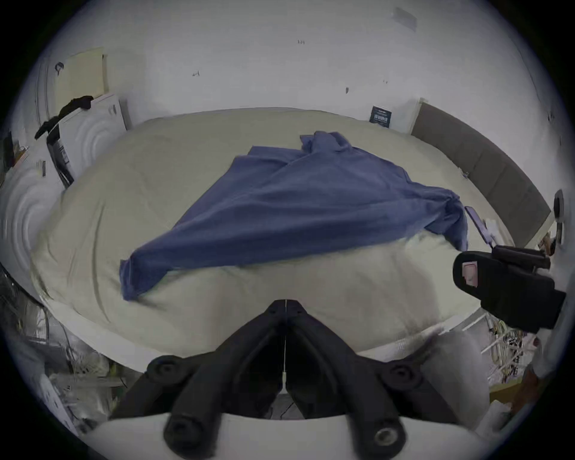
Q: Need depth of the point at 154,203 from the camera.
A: 9.9 inches
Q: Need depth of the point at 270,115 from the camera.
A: 26.7 inches
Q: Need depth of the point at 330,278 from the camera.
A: 7.9 inches
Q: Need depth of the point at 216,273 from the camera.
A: 7.5 inches
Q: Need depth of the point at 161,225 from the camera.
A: 8.8 inches
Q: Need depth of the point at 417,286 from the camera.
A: 8.0 inches
